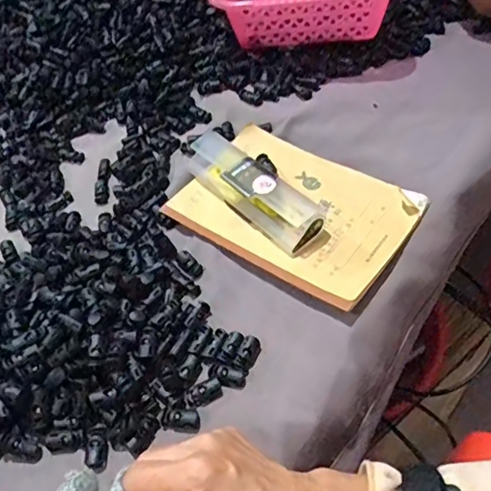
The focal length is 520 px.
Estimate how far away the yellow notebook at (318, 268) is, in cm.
48.1
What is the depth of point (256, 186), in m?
0.467
